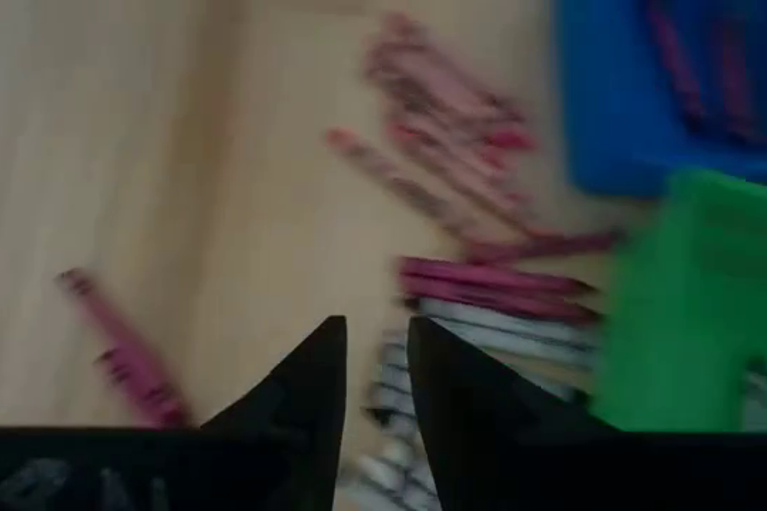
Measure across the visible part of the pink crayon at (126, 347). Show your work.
Real size ≈ 1.9 cm
Endpoints: (104, 364), (141, 337)
Size in the image = sqrt((141 - 104)^2 + (364 - 337)^2) = 46 px
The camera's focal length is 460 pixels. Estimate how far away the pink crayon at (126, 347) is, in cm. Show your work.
Distance = focal length * real size / size in the image = 460 * 1.9 / 46 = 19.0 cm
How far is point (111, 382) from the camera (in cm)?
19.9
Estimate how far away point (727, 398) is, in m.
0.20
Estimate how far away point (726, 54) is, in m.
0.24
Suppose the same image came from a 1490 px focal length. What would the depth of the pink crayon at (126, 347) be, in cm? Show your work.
Distance = focal length * real size / size in the image = 1490 * 1.9 / 46 = 61.5 cm
